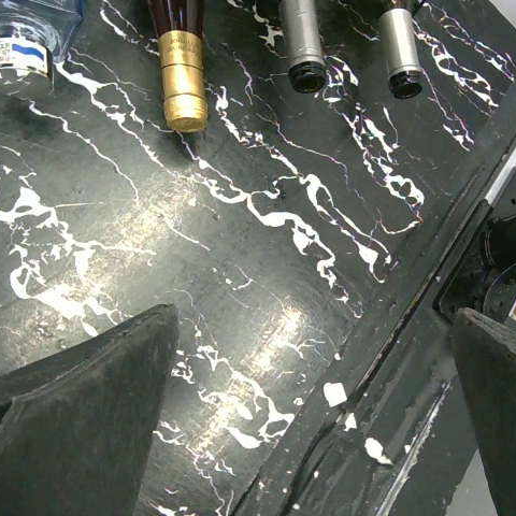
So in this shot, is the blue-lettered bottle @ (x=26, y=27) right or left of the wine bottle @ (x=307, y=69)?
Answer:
Left.
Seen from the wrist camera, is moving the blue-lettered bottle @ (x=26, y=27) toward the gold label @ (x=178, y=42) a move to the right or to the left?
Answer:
Right.
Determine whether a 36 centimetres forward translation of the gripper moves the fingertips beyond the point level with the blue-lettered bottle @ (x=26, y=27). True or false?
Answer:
True.
